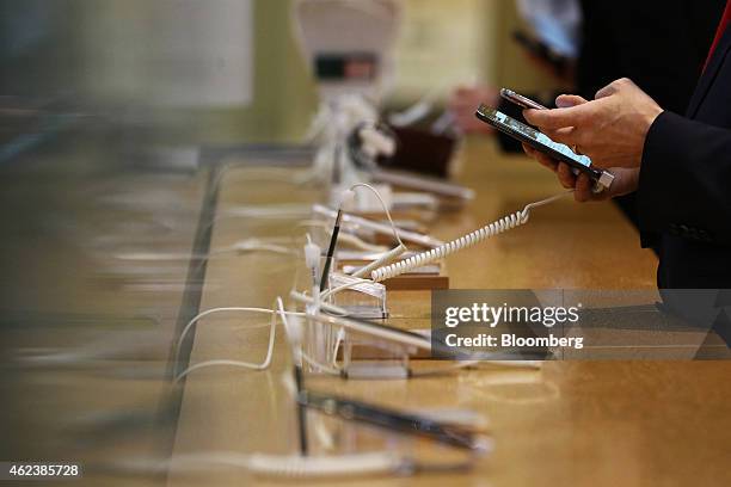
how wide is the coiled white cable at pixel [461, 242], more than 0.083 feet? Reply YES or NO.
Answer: NO
